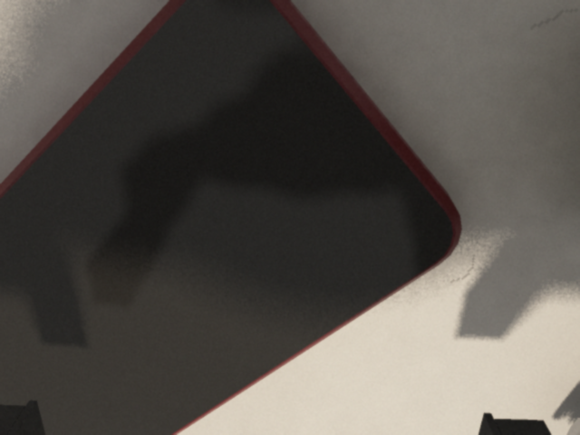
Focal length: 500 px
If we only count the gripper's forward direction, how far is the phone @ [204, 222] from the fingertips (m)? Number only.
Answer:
0.02
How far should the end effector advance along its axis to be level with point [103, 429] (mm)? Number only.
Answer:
22
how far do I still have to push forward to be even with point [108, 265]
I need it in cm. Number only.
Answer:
2
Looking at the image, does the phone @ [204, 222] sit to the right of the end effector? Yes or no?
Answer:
No
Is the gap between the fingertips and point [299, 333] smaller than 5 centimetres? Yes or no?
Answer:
Yes
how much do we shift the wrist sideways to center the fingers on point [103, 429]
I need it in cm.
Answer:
4 to the left
